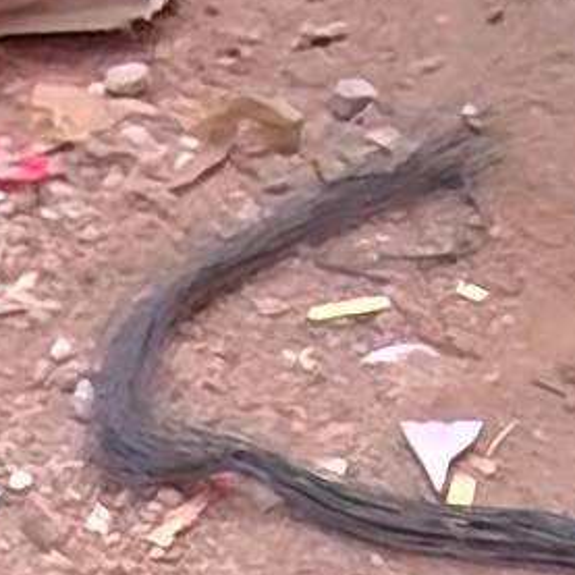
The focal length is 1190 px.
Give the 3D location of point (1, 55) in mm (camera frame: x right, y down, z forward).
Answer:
(-278, -225, 1140)

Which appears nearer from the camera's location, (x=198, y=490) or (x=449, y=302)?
(x=198, y=490)

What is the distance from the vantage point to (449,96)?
3.452 ft

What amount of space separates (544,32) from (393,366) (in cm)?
51.9

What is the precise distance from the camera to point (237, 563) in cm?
67.2

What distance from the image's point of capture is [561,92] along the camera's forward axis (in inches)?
41.70

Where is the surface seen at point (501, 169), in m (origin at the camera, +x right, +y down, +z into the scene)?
(0.170, -0.095, 0.963)

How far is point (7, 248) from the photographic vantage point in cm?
89.4

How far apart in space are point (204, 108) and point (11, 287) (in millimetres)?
281

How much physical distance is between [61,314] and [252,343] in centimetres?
13.7

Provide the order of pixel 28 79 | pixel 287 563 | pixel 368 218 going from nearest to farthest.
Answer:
pixel 287 563, pixel 368 218, pixel 28 79

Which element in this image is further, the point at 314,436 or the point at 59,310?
the point at 59,310

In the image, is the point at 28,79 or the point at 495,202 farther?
the point at 28,79

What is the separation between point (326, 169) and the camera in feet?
3.23

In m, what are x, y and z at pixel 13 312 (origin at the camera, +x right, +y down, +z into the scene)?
(-0.192, 0.017, 0.828)

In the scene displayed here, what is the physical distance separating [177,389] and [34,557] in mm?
152

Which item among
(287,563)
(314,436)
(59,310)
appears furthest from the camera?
(59,310)

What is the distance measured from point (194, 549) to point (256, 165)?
392mm

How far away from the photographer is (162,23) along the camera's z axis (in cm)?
121.3

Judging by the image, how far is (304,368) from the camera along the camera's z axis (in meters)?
0.79

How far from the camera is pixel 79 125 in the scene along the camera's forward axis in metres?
1.04

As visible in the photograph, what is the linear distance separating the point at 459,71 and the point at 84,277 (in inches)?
16.55

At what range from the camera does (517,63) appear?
111.1cm
